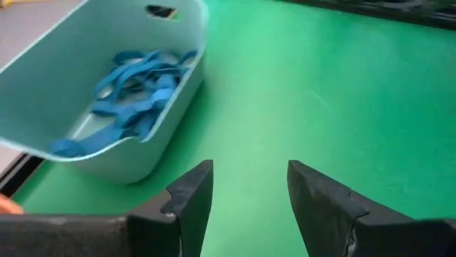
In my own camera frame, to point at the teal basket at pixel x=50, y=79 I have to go up.
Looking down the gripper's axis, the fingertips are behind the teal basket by 22.2 centimeters.
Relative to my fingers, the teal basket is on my left.
